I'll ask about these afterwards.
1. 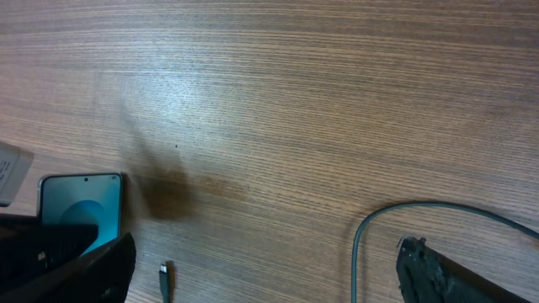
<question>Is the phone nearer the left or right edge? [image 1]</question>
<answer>Left.</answer>
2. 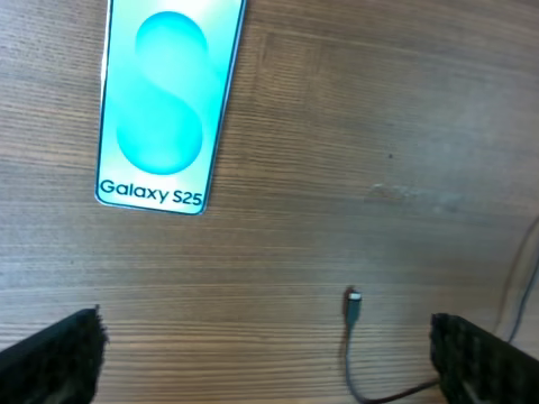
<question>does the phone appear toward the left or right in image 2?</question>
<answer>Left.</answer>
